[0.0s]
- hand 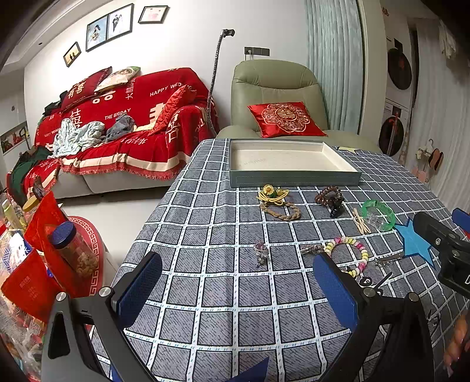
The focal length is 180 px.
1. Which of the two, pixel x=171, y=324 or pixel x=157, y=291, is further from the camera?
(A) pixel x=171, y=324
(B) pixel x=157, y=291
(B) pixel x=157, y=291
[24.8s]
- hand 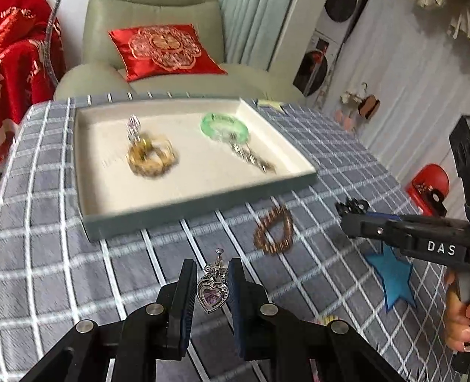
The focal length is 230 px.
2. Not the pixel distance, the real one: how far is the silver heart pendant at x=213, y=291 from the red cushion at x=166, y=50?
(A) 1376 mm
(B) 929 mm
(B) 929 mm
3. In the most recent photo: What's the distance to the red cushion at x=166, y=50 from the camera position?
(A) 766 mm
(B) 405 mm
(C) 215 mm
(A) 766 mm
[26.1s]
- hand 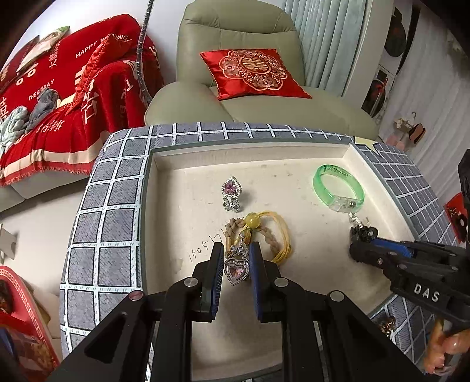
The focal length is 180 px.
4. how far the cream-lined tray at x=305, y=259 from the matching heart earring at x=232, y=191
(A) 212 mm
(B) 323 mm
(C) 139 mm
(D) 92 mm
(D) 92 mm
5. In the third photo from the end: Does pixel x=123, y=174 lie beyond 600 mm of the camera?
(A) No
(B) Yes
(B) Yes
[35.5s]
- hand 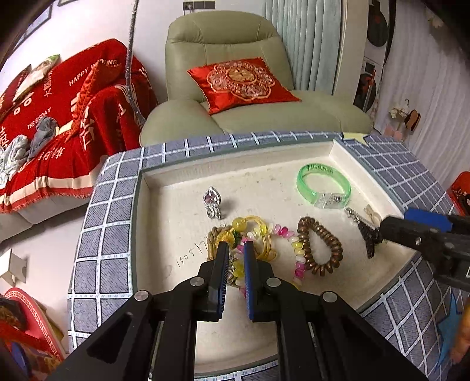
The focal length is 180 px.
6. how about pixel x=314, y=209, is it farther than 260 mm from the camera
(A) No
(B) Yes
(A) No
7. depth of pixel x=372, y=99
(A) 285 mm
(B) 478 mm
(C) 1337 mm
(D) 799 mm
(C) 1337 mm
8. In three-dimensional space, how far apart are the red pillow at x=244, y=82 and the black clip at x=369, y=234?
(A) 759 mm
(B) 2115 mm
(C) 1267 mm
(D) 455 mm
(A) 759 mm
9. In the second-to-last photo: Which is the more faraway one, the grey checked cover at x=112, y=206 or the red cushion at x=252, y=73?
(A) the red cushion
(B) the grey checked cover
(A) the red cushion
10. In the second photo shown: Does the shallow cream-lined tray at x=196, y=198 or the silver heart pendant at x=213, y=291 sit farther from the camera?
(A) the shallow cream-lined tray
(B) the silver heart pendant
(A) the shallow cream-lined tray
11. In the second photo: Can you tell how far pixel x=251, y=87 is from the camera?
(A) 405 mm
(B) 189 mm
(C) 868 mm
(C) 868 mm
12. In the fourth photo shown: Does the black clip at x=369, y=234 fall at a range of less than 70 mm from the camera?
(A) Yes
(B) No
(B) No
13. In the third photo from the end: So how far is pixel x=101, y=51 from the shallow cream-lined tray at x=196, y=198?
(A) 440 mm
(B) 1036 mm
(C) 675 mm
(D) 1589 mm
(B) 1036 mm
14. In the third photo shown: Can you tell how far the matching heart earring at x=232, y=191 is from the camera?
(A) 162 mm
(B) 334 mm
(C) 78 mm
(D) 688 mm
(A) 162 mm
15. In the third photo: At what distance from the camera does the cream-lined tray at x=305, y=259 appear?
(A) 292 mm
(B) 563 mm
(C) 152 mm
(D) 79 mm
(C) 152 mm
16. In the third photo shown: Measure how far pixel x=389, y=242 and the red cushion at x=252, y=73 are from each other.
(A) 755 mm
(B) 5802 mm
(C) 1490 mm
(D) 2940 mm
(A) 755 mm
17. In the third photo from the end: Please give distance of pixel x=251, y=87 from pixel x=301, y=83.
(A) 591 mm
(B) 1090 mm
(B) 1090 mm
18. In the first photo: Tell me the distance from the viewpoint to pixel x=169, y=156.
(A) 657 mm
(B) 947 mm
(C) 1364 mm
(B) 947 mm
